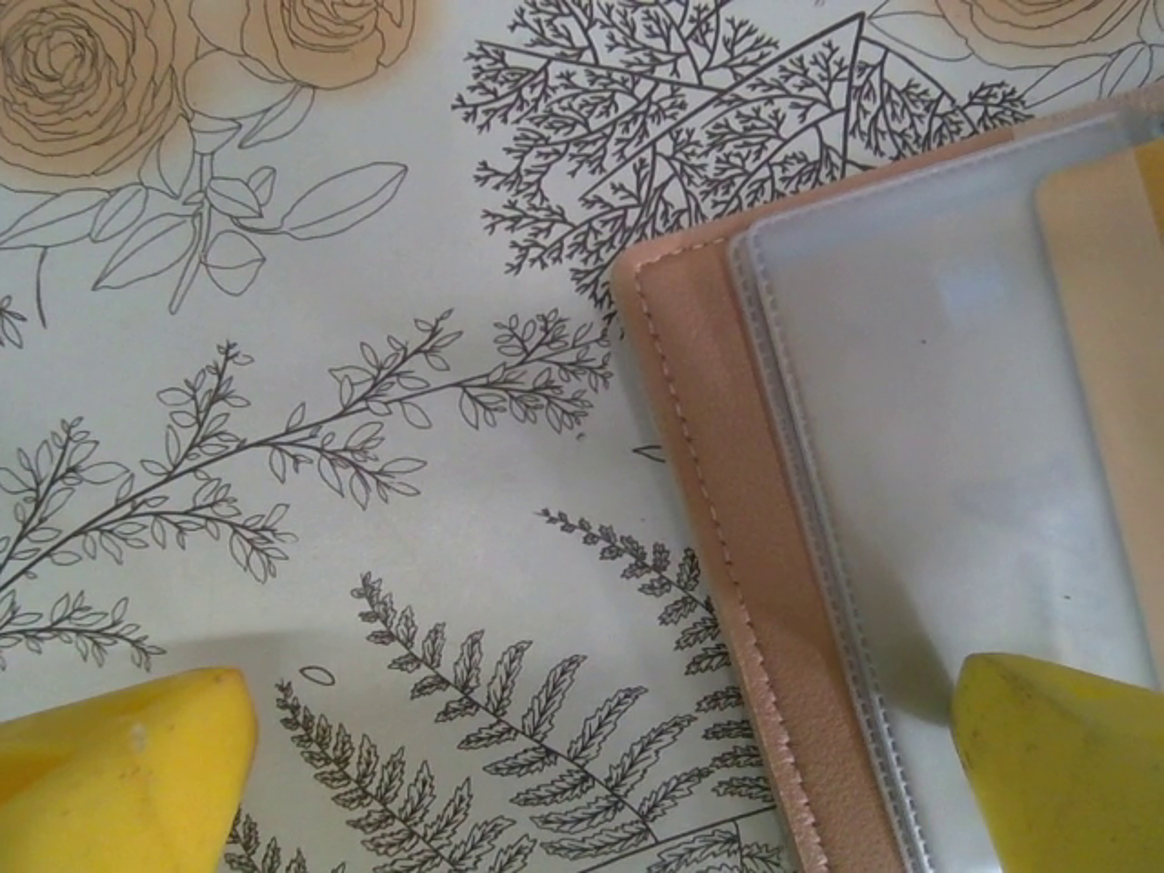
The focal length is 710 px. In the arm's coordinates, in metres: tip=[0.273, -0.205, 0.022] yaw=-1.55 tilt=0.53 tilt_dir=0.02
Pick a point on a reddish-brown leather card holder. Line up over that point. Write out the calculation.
Reddish-brown leather card holder: pixel (719, 546)
Spot straight below the gripper: (601, 680)
Error right in the image ≈ 0.016 m
Error up in the image ≈ 0.020 m
Image right, in the arm's axes = (cos(yaw), sin(yaw)) = (cos(-1.55), sin(-1.55)) = (0.021, -1.000)
Image up, in the arm's axes = (-sin(yaw), cos(yaw)) = (1.000, 0.021)
Move = error right × image right + error up × image up = 0.016 × (0.021, -1.000) + 0.020 × (1.000, 0.021) = (0.020, -0.016) m
Target = tip + move = (0.273, -0.205) + (0.020, -0.016) = (0.293, -0.221) m
Length of the move = √(0.020² + (-0.016)²) = 0.026 m
Lined up to begin with (within 0.02 m)? 0.026 ≥ 0.02, so no
